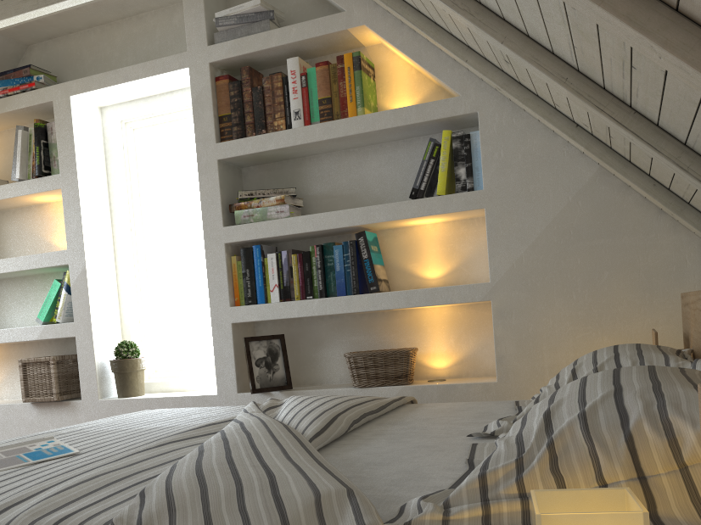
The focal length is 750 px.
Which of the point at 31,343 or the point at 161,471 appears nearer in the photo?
the point at 161,471

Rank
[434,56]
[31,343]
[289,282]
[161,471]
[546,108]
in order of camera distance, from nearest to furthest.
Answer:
[161,471]
[546,108]
[434,56]
[289,282]
[31,343]

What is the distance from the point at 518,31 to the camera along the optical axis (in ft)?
5.14

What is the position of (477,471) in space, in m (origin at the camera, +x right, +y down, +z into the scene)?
(0.16, 0.26, 0.91)

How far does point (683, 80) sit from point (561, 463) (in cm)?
49

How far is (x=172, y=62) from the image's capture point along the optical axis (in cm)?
313

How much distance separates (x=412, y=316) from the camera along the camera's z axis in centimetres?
294

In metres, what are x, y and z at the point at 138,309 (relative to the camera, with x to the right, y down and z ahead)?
(-0.99, 0.22, 3.47)

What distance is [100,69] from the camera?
3498mm

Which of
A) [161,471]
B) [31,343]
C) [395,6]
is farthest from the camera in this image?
[31,343]

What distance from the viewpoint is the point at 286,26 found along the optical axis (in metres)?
2.96

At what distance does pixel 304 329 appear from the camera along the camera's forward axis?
3092 mm

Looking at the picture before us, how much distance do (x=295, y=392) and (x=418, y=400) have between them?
494 mm

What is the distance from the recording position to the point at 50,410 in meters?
3.28

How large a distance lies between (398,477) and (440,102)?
1.82 m

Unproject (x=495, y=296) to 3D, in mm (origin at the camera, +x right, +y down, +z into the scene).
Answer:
(504, 121, 2631)

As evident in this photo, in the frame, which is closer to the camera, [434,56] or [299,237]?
[434,56]

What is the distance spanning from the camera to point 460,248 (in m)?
2.89

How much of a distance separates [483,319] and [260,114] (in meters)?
1.18

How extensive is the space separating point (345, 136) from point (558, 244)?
874 mm

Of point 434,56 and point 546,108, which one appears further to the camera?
point 434,56

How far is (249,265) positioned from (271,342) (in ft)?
1.05

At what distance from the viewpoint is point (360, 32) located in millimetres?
2917
